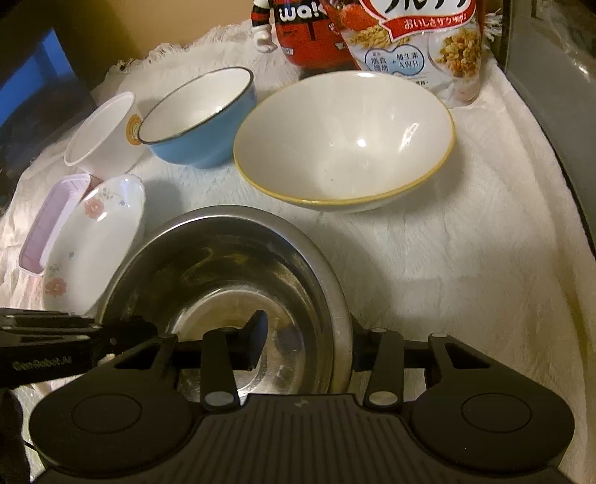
Where in the image can you see the cloth? If it isn't there, say 'none'. -> 465,260
Give a pixel on a steel bowl, and its distance along the optical axis in inches. If it isn't there, say 'none'. -> 223,268, 6.9 inches
